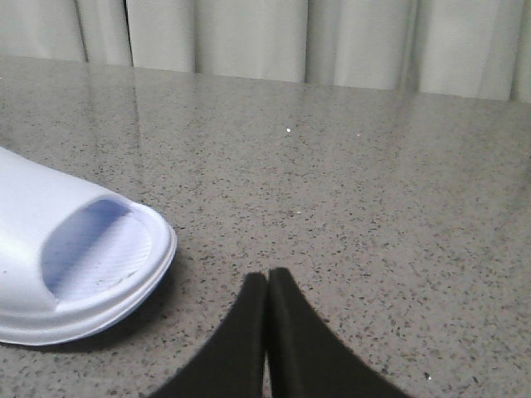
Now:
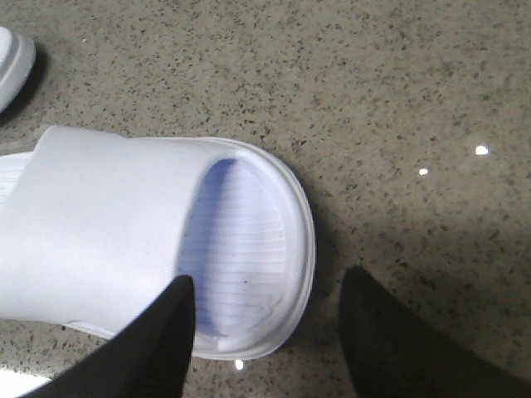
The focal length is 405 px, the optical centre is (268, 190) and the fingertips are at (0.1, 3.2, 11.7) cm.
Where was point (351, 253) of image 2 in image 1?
[195, 294]
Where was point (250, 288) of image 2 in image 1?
[102, 283]
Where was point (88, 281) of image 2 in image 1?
out of view
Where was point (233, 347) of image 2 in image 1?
[68, 308]
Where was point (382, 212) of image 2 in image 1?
[227, 274]
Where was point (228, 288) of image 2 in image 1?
[84, 283]
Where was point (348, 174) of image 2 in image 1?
[209, 250]
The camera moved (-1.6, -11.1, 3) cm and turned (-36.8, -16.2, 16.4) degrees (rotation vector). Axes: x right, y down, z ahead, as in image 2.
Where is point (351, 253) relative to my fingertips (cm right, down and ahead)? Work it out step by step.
Same point in image 1: (195, 294)
Lens distortion: small
Without the rotation = (195, 294) rotated by (36.8, 16.2, -16.4) degrees = (306, 25)
Parallax in y = 25 - 253 = -228 px
Pixels from centre = 25 - 190 = -165 px
Depth = (focal length * move down - pixels from centre * move ahead) / parallax = (405 * (-11.1) - (-165) * 3) / (-228) = (-4495.5 - (-495)) / (-228) = -4000.5 / (-228) = 17.5 cm
Right of the camera = (x - centre x) * depth / focal length = (351 - 268) * 17.5 / 405 = 3.6 cm
Down from the camera = (y - centre y) * depth / focal length = (253 - 190) * 17.5 / 405 = 2.7 cm
From the fingertips = (right, down, depth) - fingertips = (3.6, 2.7, 17.5) - (0.1, 3.2, 11.7) = (3.5, -0.5, 5.8) cm
Would the fingertips close on that exact spot? no
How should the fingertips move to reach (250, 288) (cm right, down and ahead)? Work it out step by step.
Same point in image 1: (102, 283)
Lens distortion: small
Without the rotation = (102, 283) rotated by (36.8, 16.2, -16.4) degrees = (217, 43)
Parallax in y = 43 - 288 = -245 px
Pixels from centre = 43 - 190 = -147 px
Depth = (focal length * move down - pixels from centre * move ahead) / parallax = (405 * (-11.1) - (-147) * 3) / (-245) = (-4495.5 - (-441)) / (-245) = -4054.5 / (-245) = 16.5 cm
Right of the camera = (x - centre x) * depth / focal length = (250 - 268) * 16.5 / 405 = -0.7 cm
Down from the camera = (y - centre y) * depth / focal length = (288 - 190) * 16.5 / 405 = 4.0 cm
From the fingertips = (right, down, depth) - fingertips = (-0.7, 4.0, 16.5) - (0.1, 3.2, 11.7) = (-0.8, 0.8, 4.8) cm
Would the fingertips close on that exact spot? no
